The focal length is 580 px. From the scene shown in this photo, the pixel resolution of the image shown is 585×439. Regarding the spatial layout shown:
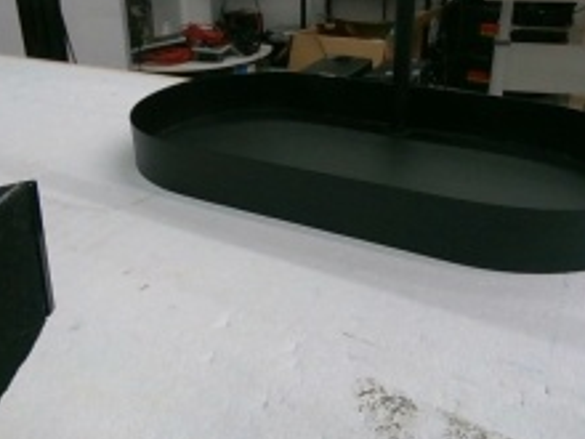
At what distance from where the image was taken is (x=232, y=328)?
8.36 inches

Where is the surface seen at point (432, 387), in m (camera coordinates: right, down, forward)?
(0.043, 0.052, 0.188)

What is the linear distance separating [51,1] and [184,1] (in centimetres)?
177.7

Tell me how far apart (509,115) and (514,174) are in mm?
48

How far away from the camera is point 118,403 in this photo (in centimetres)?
18.0

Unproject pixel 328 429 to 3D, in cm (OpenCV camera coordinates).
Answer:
(1.0, 6.1, 17.2)

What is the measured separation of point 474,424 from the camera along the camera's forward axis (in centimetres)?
17.4

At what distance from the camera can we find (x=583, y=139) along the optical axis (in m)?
0.338

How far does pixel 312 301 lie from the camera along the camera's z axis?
0.227m

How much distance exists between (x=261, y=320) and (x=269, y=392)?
36 millimetres

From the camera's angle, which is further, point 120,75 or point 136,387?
point 120,75

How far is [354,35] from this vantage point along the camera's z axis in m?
2.766

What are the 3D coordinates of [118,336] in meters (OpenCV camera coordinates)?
(-0.063, 0.042, 0.208)

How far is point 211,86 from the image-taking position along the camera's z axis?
0.417 metres

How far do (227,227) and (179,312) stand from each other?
0.068 meters

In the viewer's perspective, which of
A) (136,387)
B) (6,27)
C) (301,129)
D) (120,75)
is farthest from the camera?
(6,27)

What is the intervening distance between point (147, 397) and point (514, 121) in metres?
0.280

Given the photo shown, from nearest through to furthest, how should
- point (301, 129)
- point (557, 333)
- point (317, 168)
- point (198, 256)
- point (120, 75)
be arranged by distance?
point (557, 333) < point (198, 256) < point (317, 168) < point (301, 129) < point (120, 75)

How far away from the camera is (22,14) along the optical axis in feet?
4.508

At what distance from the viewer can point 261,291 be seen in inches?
9.15

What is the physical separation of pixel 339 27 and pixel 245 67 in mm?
516

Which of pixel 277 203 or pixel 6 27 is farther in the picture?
pixel 6 27

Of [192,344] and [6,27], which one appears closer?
[192,344]
